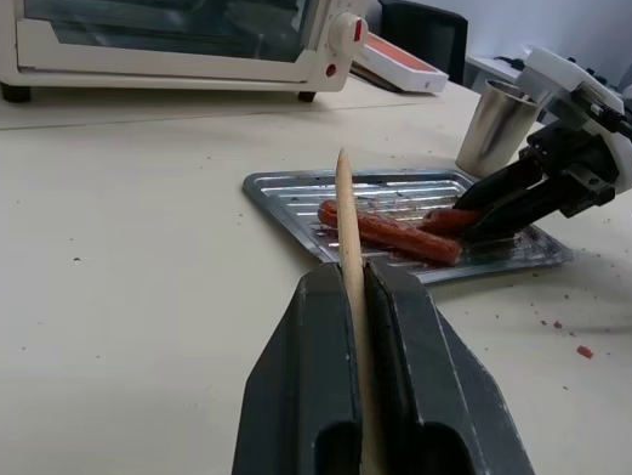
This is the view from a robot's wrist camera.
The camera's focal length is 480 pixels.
closest between pixel (316, 339) and pixel (90, 246): pixel (316, 339)
closest between pixel (386, 199) and pixel (456, 340): pixel (456, 340)
closest between pixel (562, 373) and pixel (470, 269): pixel (562, 373)
pixel (470, 269) ↔ pixel (90, 246) distance: 8.7 in
